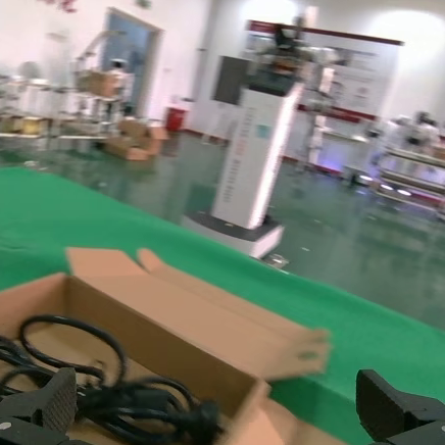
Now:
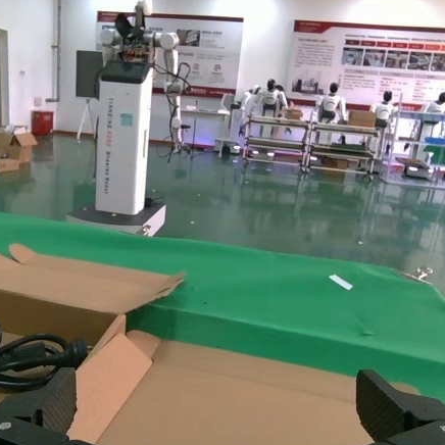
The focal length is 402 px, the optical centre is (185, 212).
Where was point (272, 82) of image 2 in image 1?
[422, 114]
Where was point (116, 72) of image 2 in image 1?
[261, 82]
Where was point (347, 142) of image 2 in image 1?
out of view
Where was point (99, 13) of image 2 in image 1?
[251, 22]
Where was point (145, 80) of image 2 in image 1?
[289, 93]
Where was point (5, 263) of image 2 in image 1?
[132, 269]
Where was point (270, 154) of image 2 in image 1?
[405, 193]
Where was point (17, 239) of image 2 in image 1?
[144, 241]
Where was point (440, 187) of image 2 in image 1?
out of view
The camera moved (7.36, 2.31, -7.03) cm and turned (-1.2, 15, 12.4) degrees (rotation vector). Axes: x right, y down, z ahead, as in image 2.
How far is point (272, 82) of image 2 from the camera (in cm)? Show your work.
Same point in image 1: (422, 114)
Lens distortion: small
With the camera's turn undone = (422, 114) rotated by (1.2, -15, -12.4) degrees = (274, 82)
Parallax in x = 274 - 272 = 2 px, too small to triangulate
Depth by eye ~ 605.6 cm
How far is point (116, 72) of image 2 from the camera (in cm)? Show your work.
Same point in image 1: (261, 82)
Lens distortion: small
With the camera's turn undone = (261, 82) rotated by (1.2, -15, -12.4) degrees = (125, 71)
Parallax in x = 125 - 116 = 9 px, too small to triangulate
Depth by eye ~ 243.8 cm
